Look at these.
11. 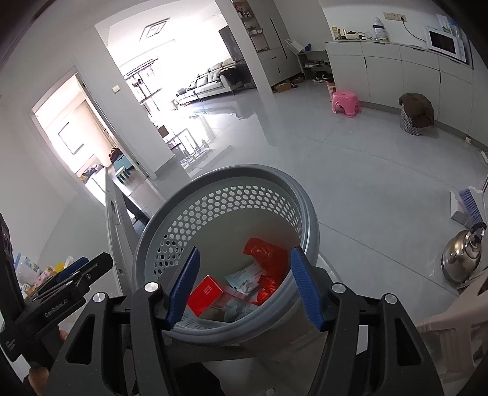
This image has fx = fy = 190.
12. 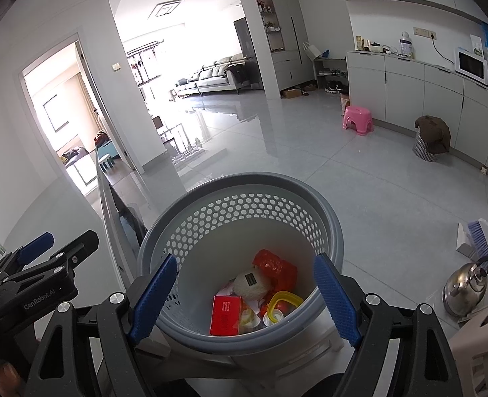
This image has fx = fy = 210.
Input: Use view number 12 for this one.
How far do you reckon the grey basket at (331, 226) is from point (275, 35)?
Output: approx. 143.7 in
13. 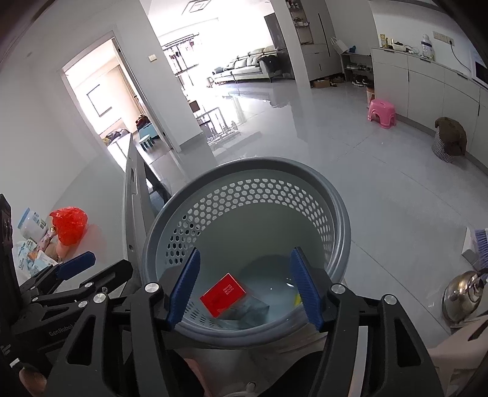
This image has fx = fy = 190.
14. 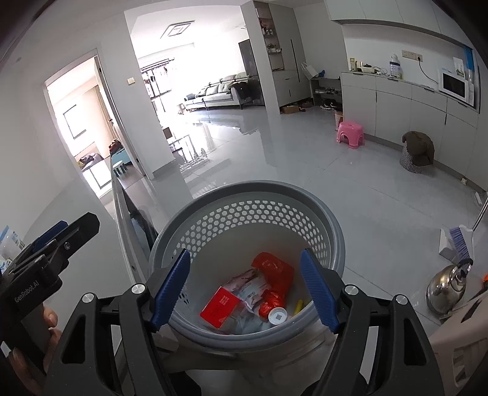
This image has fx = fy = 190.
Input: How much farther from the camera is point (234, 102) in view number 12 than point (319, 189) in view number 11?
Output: 97.4 in
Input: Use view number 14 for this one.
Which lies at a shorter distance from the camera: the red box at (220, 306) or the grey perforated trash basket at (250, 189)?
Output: the red box
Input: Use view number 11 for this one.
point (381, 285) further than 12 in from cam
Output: yes
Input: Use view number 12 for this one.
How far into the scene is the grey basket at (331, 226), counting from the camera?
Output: approx. 8.4 in
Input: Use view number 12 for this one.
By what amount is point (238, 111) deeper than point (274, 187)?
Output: approx. 109.7 in
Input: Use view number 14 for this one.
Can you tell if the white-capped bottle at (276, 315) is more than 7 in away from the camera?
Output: yes
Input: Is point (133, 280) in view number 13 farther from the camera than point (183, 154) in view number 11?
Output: no
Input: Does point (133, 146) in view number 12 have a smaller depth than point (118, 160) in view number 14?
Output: yes
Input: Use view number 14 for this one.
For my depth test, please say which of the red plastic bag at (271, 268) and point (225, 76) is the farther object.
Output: point (225, 76)
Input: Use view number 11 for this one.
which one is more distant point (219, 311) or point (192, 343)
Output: point (219, 311)
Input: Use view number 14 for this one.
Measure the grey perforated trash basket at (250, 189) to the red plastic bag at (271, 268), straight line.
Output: approx. 6.4 in
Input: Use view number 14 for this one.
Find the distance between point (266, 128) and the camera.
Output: approx. 105.4 in
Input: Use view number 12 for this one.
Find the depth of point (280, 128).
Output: approx. 87.7 in
